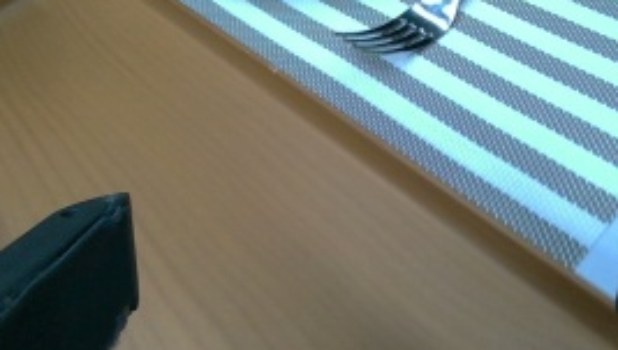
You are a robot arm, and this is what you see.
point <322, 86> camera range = 22.2 centimeters
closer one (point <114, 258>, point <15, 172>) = point <114, 258>
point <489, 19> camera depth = 22.6 centimeters
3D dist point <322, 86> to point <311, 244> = 7.8 centimeters
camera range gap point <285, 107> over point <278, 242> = 3.3 centimeters
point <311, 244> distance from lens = 17.7 centimeters
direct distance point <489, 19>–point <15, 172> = 22.3 centimeters
